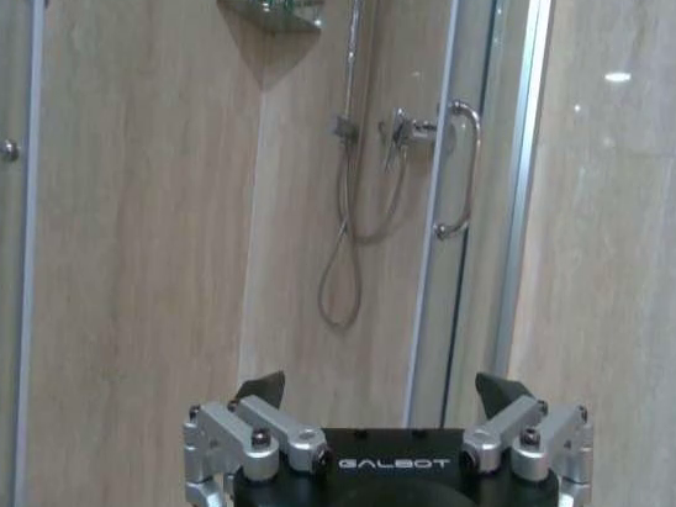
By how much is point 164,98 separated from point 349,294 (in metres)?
0.659

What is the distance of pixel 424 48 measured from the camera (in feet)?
3.543

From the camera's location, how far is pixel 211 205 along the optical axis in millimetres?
1283

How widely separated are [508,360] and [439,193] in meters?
0.528

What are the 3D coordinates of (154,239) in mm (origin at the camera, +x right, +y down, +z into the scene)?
(-511, -28, 1138)

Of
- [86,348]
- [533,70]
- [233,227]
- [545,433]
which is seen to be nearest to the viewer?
[545,433]

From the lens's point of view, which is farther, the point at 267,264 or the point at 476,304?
the point at 267,264

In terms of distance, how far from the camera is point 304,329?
128.4 cm

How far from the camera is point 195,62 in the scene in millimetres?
1176

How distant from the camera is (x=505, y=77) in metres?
0.949

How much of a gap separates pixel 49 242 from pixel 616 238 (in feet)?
4.120

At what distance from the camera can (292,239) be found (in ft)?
4.335

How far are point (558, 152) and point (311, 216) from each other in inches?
28.18

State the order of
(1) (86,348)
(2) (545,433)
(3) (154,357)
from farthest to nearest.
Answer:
(3) (154,357), (1) (86,348), (2) (545,433)

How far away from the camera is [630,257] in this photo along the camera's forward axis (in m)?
0.817

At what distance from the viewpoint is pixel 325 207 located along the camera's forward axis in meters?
1.255

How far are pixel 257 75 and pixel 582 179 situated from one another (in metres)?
1.025

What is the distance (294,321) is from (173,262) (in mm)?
387

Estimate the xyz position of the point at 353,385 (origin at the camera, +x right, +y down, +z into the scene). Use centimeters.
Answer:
(4.5, 29.4, 118.3)

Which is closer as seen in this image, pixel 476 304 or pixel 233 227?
pixel 476 304

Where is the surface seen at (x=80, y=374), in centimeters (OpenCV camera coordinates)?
(-63.7, 22.5, 101.7)

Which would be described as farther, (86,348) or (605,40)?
(86,348)

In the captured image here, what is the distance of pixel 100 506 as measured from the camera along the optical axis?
1.101 metres
